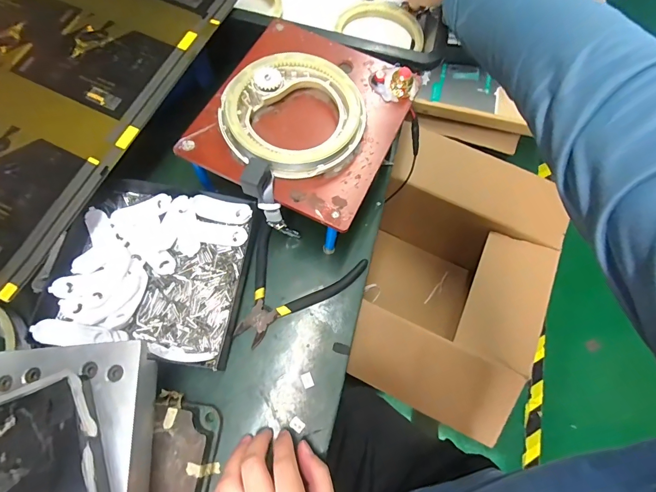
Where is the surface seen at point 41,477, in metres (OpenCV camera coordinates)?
(-0.175, 0.142, 0.213)

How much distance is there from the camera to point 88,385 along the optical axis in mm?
249

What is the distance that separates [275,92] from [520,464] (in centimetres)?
120.9

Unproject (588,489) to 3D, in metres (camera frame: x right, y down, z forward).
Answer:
(0.147, 0.137, 0.195)

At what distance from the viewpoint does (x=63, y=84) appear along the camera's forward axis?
0.361 m

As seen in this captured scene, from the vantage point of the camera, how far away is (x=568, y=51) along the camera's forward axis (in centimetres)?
26.3

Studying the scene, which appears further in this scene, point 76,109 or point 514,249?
point 514,249

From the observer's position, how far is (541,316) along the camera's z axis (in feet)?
2.672

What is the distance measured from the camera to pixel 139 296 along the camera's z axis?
0.350 m

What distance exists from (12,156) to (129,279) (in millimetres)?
161

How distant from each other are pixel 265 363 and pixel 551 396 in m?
1.164

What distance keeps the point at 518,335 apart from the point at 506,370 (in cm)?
9.0

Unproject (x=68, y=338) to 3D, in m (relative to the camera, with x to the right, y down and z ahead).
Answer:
(-0.236, 0.084, 0.315)

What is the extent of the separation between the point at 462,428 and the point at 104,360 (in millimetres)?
768

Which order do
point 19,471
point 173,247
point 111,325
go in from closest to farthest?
point 19,471 < point 111,325 < point 173,247

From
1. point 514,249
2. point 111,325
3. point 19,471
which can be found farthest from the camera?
point 514,249

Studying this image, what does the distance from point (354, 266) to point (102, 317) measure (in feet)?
0.839

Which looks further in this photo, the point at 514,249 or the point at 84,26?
the point at 514,249

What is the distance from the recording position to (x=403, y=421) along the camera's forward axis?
551 millimetres

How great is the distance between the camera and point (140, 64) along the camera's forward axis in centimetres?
37.2

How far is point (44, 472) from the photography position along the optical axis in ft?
0.701

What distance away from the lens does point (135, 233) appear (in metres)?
0.366

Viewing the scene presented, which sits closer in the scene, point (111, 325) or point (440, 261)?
point (111, 325)
